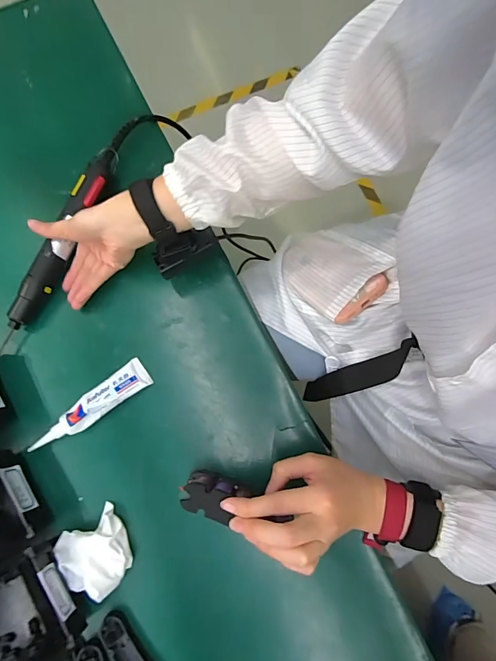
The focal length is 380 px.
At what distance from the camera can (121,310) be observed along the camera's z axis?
0.48 metres

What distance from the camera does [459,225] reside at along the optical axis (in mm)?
243

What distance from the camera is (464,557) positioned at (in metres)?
0.35

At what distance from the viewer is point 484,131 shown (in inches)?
7.87

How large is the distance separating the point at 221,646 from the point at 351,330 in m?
0.39

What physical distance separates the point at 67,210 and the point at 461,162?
1.440 ft

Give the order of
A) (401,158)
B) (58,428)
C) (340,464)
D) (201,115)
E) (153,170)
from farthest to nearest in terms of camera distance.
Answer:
(201,115)
(153,170)
(58,428)
(340,464)
(401,158)

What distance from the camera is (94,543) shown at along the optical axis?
403mm

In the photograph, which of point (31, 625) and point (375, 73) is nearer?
point (375, 73)

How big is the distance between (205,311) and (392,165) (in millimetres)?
267

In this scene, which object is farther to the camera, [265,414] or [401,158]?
[265,414]

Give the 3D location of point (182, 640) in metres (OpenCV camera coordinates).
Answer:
(-0.072, 0.340, 0.415)

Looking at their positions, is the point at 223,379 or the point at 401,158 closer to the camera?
the point at 401,158

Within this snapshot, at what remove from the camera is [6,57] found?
0.58 metres

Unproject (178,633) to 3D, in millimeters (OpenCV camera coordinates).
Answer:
(-76, 332, 415)

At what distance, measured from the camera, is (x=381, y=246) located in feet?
1.49

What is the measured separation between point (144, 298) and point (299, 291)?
0.653 feet

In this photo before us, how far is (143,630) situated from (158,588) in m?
0.04

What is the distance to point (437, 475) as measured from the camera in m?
0.47

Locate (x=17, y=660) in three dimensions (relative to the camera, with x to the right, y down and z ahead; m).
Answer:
(-0.241, 0.346, 0.396)

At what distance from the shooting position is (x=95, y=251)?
0.47 m

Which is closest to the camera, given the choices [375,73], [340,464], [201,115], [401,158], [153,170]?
[375,73]

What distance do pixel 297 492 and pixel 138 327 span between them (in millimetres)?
273
